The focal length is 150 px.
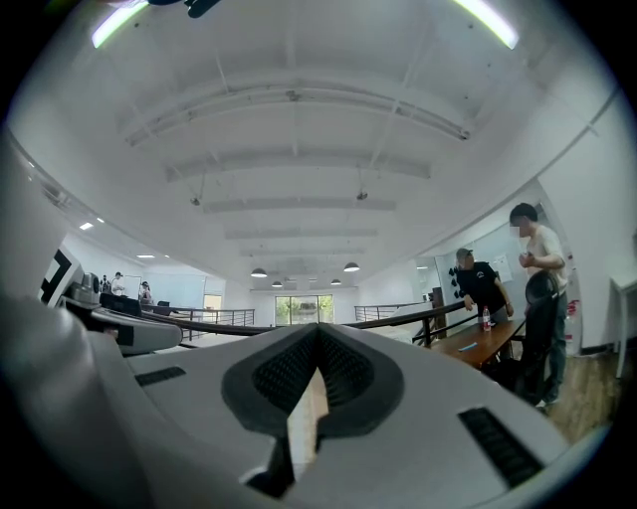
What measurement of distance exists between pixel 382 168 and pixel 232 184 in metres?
3.087

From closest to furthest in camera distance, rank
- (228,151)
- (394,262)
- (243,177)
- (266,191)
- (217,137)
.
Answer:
(217,137), (228,151), (243,177), (266,191), (394,262)

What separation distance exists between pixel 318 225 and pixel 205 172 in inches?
130.23

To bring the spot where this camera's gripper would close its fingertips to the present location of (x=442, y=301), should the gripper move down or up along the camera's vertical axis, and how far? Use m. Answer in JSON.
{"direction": "down", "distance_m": 1.020}

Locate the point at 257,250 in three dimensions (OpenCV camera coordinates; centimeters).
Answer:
(-245.5, -9.2, 566.0)

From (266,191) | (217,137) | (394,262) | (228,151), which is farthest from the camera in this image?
(394,262)

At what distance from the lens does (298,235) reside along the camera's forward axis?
4.888 meters

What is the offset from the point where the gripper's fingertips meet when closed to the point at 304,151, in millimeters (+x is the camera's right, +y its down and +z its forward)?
(-264, -1795, 2200)

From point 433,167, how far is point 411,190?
0.865m

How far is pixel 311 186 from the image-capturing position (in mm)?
3168

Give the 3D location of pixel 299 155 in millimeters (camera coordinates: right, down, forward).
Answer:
(-365, -1710, 2376)

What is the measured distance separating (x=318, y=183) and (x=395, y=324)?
9.719 feet

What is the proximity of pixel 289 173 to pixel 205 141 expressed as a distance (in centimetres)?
161.9

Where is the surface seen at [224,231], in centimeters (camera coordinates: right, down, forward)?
(-310.5, -69.3, 440.6)

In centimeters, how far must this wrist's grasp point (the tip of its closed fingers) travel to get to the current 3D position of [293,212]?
409.4

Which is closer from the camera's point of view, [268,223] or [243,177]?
[243,177]

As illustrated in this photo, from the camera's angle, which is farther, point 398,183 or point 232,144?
point 398,183

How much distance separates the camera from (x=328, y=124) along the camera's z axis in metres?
1.871

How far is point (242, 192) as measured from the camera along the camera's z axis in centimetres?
311.5

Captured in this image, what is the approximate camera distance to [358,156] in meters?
2.430

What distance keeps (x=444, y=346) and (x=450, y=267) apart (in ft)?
14.387

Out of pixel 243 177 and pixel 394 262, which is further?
pixel 394 262

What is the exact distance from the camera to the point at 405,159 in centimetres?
239.9

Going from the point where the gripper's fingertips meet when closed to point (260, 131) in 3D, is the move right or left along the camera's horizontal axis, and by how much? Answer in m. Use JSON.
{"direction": "left", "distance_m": 0.913}

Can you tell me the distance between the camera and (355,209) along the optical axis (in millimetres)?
3978

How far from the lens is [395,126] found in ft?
5.924

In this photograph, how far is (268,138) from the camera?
6.588ft
